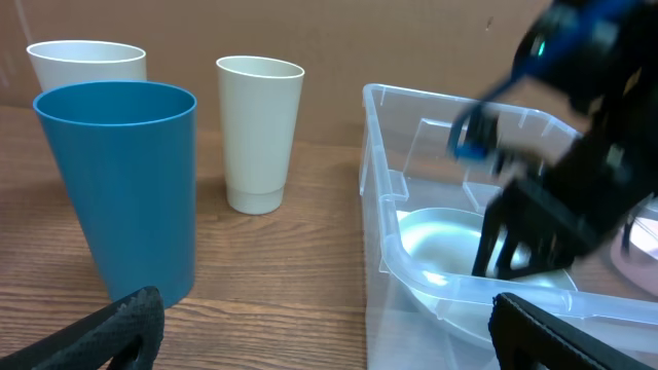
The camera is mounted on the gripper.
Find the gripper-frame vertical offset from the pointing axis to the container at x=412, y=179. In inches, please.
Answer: 5.9 inches down.
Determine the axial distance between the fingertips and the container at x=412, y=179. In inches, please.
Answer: 15.9 inches.
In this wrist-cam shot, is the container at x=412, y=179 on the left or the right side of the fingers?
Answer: Right.
